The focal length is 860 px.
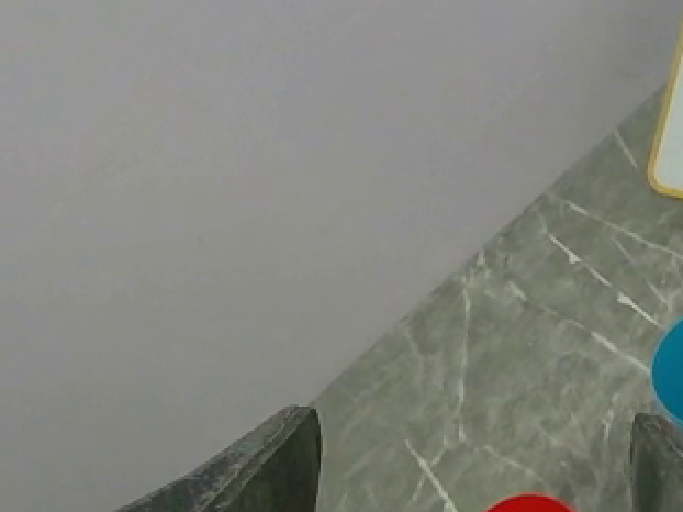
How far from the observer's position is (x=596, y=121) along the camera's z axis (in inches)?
32.29

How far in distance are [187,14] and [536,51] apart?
0.30 metres

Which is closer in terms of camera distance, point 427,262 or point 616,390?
point 616,390

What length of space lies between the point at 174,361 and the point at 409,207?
244 mm

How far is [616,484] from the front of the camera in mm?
607

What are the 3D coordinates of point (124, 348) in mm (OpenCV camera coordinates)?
(-175, 77, 738)

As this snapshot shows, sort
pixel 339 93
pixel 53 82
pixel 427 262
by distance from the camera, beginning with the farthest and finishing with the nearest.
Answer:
pixel 427 262 → pixel 339 93 → pixel 53 82

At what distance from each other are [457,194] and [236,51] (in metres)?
0.25

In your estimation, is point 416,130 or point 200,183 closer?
point 200,183

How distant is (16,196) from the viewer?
643 mm

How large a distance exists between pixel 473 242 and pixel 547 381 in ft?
0.60

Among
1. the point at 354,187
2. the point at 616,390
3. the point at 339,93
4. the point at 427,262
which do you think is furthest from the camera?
the point at 427,262

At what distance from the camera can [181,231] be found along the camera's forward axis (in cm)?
70.7

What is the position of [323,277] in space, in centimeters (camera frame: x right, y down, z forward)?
(-1.4, 2.0, 78.2)

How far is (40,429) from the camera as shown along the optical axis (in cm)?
74.4

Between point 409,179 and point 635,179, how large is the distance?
21.2cm

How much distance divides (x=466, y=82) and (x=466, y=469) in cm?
32.7

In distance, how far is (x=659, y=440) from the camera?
12.7 cm

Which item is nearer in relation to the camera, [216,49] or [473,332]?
[216,49]

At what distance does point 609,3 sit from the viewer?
75.9 centimetres

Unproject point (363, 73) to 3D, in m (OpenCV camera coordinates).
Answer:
(0.019, -0.144, 0.701)

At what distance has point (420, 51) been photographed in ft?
2.33

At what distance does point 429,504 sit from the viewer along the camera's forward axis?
27.37 inches
